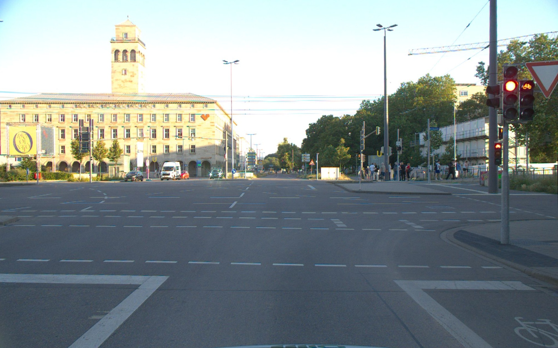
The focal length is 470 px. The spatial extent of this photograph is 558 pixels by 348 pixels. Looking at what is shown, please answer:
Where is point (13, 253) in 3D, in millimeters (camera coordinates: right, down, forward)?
(-4784, 1385, 8301)

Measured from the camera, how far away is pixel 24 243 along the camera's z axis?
9.26m

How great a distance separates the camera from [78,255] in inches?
326

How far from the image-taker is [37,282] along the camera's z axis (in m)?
6.31

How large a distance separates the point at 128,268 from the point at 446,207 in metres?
13.5

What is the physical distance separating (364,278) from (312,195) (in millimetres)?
17040

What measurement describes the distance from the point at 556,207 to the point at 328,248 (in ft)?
41.0

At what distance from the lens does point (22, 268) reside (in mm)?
7083

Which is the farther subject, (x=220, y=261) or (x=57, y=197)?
(x=57, y=197)

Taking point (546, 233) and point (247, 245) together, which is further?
point (546, 233)

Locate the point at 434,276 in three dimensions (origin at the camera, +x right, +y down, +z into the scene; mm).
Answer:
(2242, 1496, 6956)

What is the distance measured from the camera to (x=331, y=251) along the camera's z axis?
8.90 meters

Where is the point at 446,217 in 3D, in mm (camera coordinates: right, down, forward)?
(5211, 1417, 15024)

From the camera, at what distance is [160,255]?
27.2ft

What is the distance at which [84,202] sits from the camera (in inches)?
802

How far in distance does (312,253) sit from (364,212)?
25.8 ft

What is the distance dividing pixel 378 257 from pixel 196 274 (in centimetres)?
336

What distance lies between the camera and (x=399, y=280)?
6.80 meters

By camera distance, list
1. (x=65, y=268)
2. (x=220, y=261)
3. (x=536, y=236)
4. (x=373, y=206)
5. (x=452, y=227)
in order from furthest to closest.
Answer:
(x=373, y=206) → (x=452, y=227) → (x=536, y=236) → (x=220, y=261) → (x=65, y=268)

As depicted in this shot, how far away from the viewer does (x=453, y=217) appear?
15.0 metres

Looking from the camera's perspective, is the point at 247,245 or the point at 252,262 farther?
the point at 247,245

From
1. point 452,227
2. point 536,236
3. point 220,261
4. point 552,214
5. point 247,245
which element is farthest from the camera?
point 552,214

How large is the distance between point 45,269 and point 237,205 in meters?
11.5
